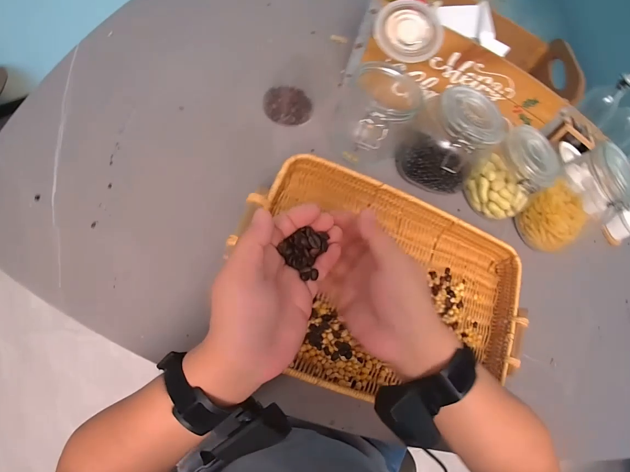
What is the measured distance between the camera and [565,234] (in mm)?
407

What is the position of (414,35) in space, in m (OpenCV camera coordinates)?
(0.135, -0.276, 0.390)

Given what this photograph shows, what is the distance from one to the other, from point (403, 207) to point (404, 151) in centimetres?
9.3

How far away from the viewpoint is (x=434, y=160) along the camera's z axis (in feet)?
1.495

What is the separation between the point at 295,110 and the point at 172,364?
38.9 centimetres

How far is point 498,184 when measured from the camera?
1.445 feet

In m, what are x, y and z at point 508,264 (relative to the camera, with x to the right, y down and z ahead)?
(0.282, 0.039, 0.435)

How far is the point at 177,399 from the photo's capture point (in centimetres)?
20.6

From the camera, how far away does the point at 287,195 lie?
0.431m

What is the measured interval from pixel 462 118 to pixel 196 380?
393 mm

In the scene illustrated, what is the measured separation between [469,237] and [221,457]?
39.5 centimetres

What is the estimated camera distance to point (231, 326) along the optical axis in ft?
0.697

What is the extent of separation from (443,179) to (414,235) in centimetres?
9.6

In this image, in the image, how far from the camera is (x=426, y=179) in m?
0.453

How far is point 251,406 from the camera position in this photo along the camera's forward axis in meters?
0.231

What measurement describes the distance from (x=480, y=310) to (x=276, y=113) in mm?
403

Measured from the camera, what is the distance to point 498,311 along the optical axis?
41.8 cm

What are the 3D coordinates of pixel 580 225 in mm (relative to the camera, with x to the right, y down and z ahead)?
(436, -23, 429)
